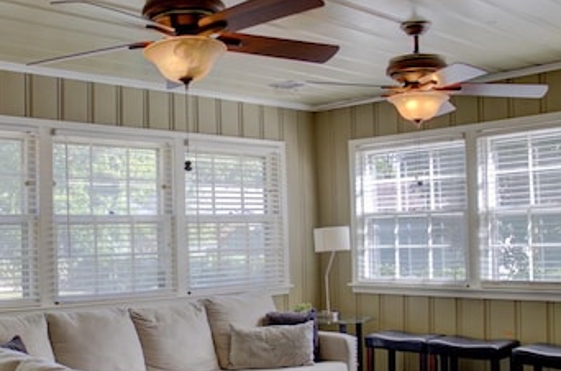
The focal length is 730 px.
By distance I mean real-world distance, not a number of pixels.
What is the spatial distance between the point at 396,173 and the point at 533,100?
121cm

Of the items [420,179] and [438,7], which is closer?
[438,7]

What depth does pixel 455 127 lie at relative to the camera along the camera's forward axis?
228 inches

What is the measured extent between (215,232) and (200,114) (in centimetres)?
93

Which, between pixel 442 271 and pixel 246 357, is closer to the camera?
pixel 246 357

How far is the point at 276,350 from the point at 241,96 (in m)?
2.11

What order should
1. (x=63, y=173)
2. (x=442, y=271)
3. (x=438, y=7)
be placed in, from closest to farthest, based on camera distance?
(x=438, y=7), (x=63, y=173), (x=442, y=271)

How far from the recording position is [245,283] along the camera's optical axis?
5900mm

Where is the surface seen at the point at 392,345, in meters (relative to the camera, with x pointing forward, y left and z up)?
(5.51, -0.83, -1.19)

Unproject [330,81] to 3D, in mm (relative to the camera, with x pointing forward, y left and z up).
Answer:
(5565, -360, 765)

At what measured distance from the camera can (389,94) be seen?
13.1 feet

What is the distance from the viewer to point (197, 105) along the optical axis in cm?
570

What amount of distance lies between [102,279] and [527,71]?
3.30m

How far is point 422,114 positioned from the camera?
4034mm

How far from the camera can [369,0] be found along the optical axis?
12.1ft

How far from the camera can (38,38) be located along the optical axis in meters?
4.03

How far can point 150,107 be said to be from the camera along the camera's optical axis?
5.34 meters

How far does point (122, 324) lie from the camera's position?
178 inches

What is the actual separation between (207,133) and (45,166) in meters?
1.46

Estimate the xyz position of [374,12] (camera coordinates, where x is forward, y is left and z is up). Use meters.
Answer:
(3.89, -0.47, 0.88)

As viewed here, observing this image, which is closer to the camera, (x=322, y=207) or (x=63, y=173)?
(x=63, y=173)

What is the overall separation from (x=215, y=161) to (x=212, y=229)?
0.53m

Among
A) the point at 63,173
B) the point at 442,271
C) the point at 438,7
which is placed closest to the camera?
the point at 438,7
